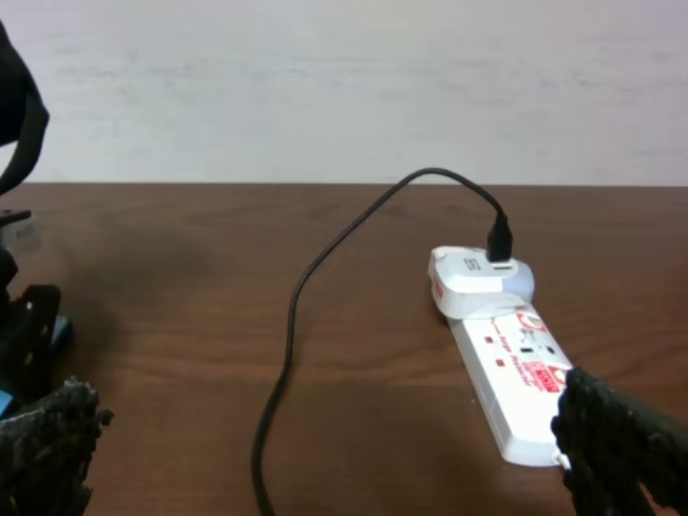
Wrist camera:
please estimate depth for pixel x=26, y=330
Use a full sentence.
Seen from the camera, pixel x=26, y=330 lies at a depth of 244 millimeters.
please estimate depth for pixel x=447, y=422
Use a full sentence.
Seen from the camera, pixel x=447, y=422 lies at a depth of 297 millimeters.
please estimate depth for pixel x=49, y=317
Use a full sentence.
Seen from the camera, pixel x=49, y=317 lies at a depth of 267 millimeters.
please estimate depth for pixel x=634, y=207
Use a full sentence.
Seen from the camera, pixel x=634, y=207 lies at a depth of 580 millimeters.
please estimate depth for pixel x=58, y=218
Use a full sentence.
Seen from the camera, pixel x=58, y=218 lies at a depth of 506 millimeters.
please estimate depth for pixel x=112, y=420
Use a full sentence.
Seen from the camera, pixel x=112, y=420 lies at a depth of 284 millimeters.
